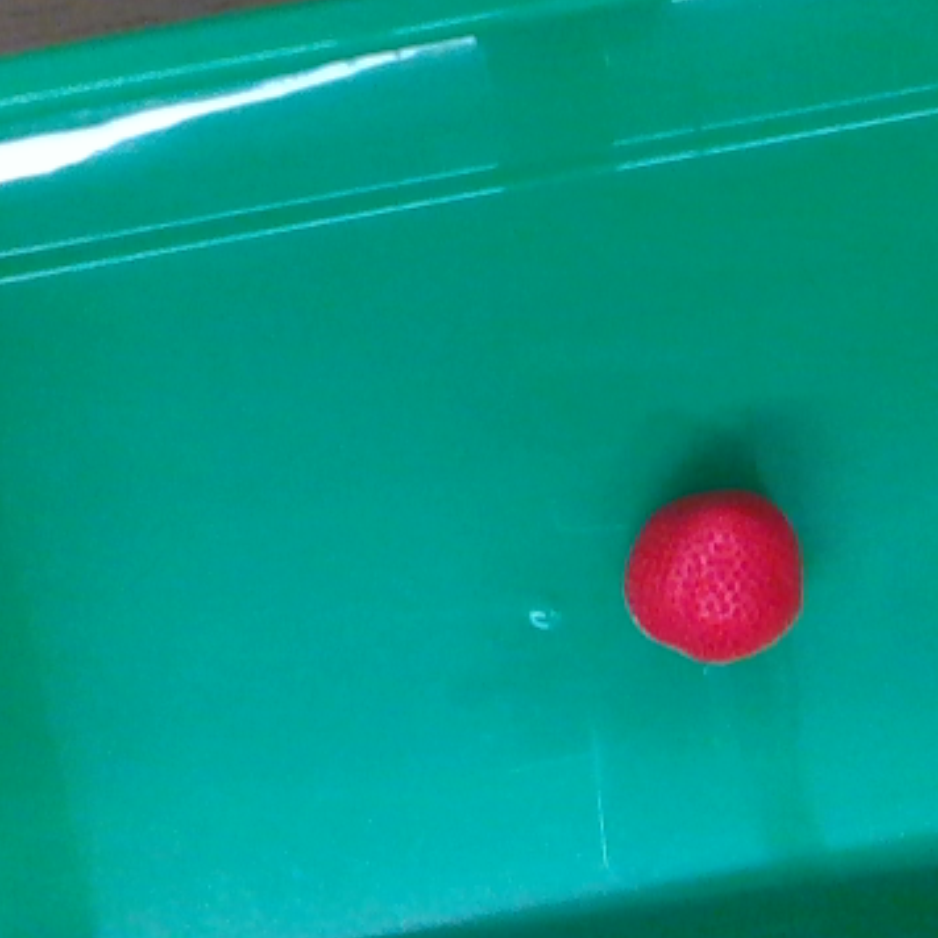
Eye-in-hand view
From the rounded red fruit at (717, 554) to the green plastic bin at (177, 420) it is 17.1 cm.
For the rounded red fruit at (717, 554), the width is 5.0 cm.
